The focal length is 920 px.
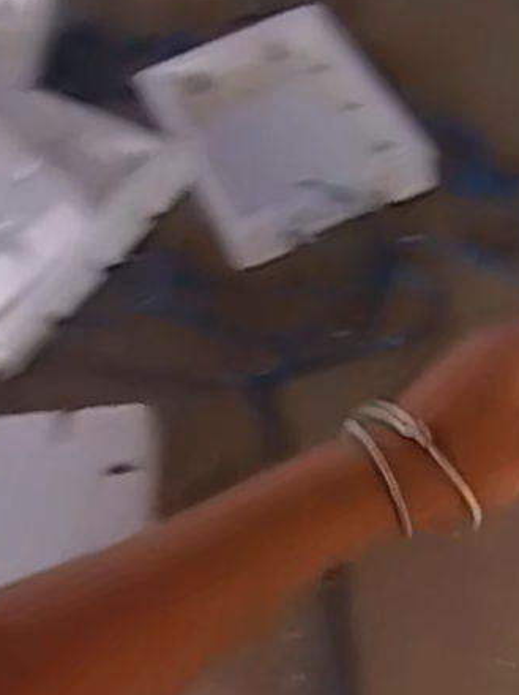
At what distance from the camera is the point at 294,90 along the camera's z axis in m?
1.19

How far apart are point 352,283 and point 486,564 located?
36.0 centimetres

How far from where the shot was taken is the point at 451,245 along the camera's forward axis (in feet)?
3.46

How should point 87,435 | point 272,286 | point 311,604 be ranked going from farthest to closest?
point 272,286, point 87,435, point 311,604

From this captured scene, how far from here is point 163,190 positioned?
43.28 inches

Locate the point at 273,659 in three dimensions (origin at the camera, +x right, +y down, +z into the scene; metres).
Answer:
(0.013, 0.271, 0.806)

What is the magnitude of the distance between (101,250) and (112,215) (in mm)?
41

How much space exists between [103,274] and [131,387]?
0.14m

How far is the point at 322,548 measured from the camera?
0.33 m

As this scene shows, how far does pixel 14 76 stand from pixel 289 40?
1.307 ft

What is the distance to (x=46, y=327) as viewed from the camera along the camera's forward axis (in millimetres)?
1042

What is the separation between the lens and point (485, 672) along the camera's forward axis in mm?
812

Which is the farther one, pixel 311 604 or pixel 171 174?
pixel 171 174

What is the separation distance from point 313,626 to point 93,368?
1.287ft

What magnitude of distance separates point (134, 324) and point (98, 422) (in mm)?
171

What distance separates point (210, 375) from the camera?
103.3 centimetres

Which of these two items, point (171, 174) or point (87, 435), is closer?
point (87, 435)

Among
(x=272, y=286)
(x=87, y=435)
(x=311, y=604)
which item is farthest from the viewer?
(x=272, y=286)

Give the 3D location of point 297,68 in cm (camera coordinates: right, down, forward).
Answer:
(5.0, -36.5, 120.3)

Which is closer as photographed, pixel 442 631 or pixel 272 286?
pixel 442 631

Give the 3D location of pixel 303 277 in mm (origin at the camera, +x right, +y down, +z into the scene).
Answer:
(51, -80, 1046)

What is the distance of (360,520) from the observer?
0.34 metres

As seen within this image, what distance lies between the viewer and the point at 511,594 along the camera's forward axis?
2.706ft
